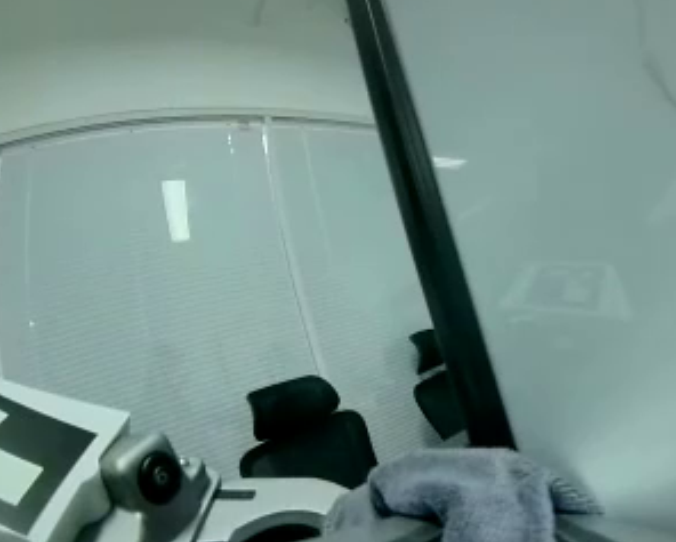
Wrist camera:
Input: What's the distance from my viewpoint to the surface at 380,232? Use metres. Roughly is fine. Answer in JSON.
Output: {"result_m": 1.7}
Input: Give the depth of the surface at 330,97 relative to the camera. Use metres. Roughly is fine. Answer in JSON.
Output: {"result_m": 1.8}
Input: Estimate the depth separation of the surface at 364,305 relative to the surface at 293,472. Use metres. Roughly is fine. Answer in JSON.
Output: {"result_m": 0.5}
